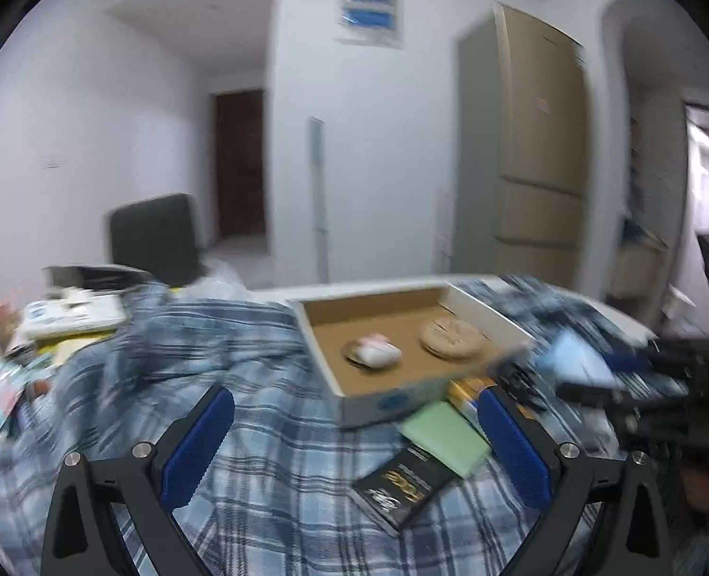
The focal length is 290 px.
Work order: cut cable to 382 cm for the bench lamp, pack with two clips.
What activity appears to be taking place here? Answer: A gripper seems to be set up to pick up or sort small items on a table, perhaps using the open box.
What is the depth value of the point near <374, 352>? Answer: 29.8 centimetres
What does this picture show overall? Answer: A two-fingered gripper with blue pads faces a table covered in plaid cloth, with an open box and assorted small items on it, in a white-walled room.
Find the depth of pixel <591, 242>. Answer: 119.6 centimetres
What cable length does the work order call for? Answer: 382 cm
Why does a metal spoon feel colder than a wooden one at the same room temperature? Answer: Metal conducts heat away from your hand faster than wood does.
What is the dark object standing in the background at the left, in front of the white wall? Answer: A chair, with its dark back showing
